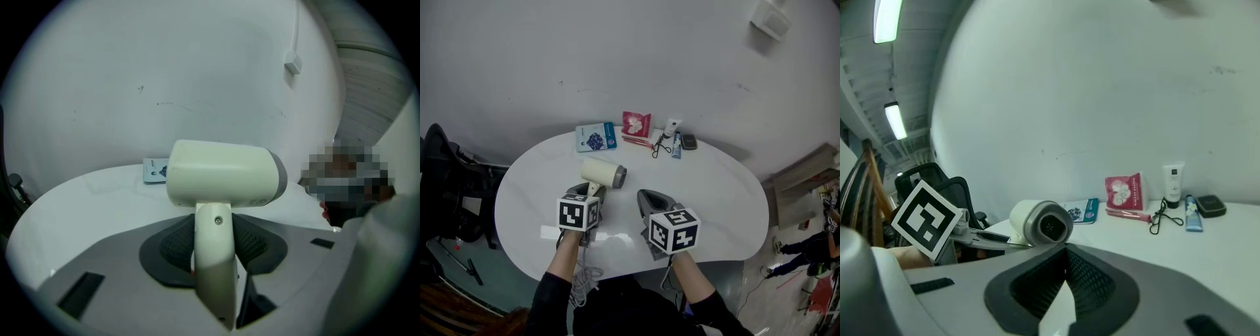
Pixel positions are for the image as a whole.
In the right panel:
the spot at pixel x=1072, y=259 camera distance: 8.0 cm.
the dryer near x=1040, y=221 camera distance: 13.8 cm.
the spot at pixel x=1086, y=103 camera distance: 32.9 cm.
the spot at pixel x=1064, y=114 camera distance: 38.0 cm.
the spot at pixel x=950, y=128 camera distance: 116.1 cm.
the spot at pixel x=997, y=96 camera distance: 54.4 cm.
